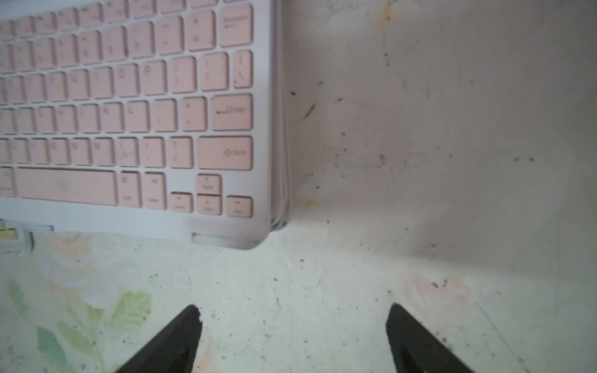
Input: Could you tell me the side and height adjustment to line the gripper up with the pink-keyed keypad at pixel (129, 96)?
Options: left: 9.0 centimetres / up: 8.2 centimetres | right: 9.0 centimetres / down: 8.2 centimetres | left: 9.0 centimetres / down: 8.2 centimetres | right: 9.0 centimetres / up: 8.2 centimetres
Output: left: 9.0 centimetres / up: 8.2 centimetres
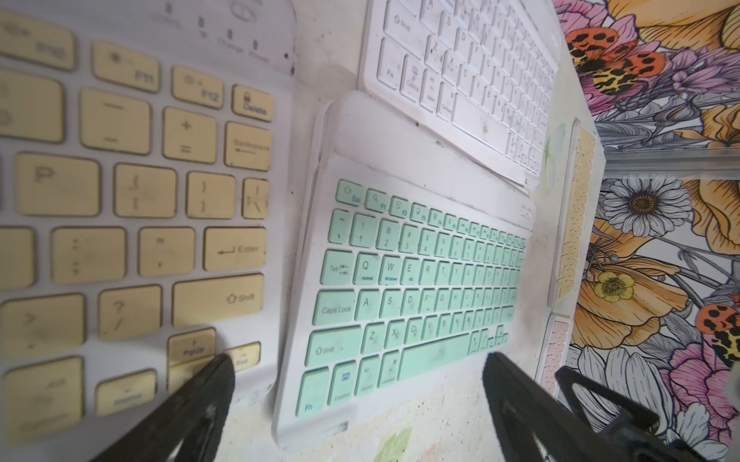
Input: Could you tell me the side and height adjustment to line the gripper up with the yellow keypad at pixel (132, 187)?
Options: right: 6.5 centimetres / down: 6.3 centimetres | left: 6.5 centimetres / down: 6.3 centimetres | right: 6.5 centimetres / up: 6.3 centimetres | left: 6.5 centimetres / up: 6.3 centimetres
Output: left: 6.5 centimetres / up: 6.3 centimetres
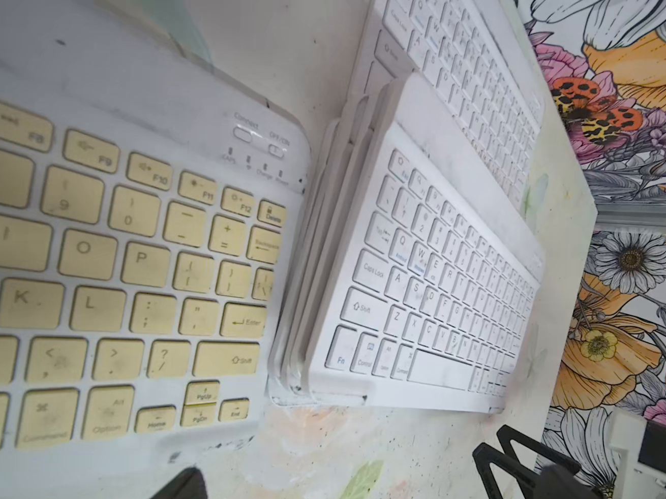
Input: Could you tell me the side and height adjustment to line the gripper up with the yellow keypad?
Options: left: 9.9 centimetres / down: 4.4 centimetres | right: 9.9 centimetres / down: 4.4 centimetres | left: 9.9 centimetres / up: 4.4 centimetres | right: 9.9 centimetres / up: 4.4 centimetres
Output: left: 9.9 centimetres / up: 4.4 centimetres
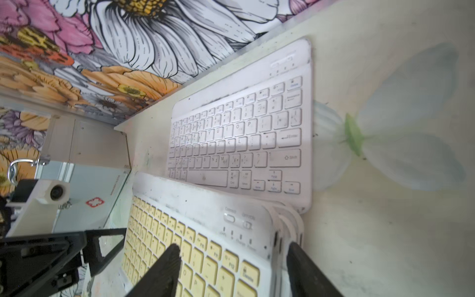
Input: Could you tell me the side and height adjustment to line the gripper up with the white-keyed keypad at pixel (244, 133)?
Options: right: 1.1 centimetres / up: 2.2 centimetres | right: 1.1 centimetres / down: 2.2 centimetres
Output: right: 1.1 centimetres / up: 2.2 centimetres
